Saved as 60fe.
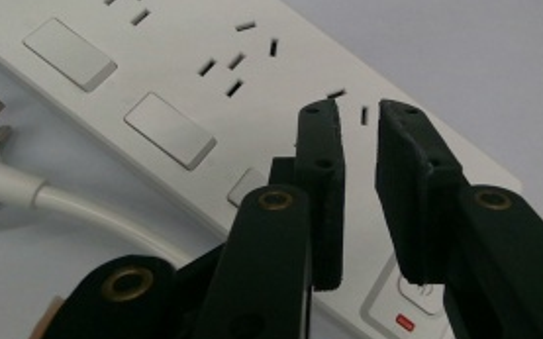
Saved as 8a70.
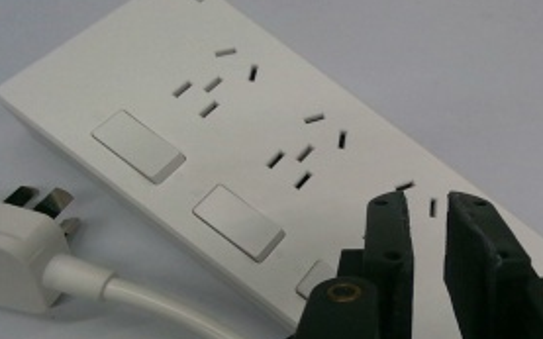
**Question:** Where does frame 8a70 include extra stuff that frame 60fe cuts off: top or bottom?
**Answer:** Top

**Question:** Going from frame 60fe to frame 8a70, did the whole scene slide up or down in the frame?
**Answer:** Down

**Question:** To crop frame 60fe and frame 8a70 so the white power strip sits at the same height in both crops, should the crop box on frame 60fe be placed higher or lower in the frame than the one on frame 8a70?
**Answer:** Higher

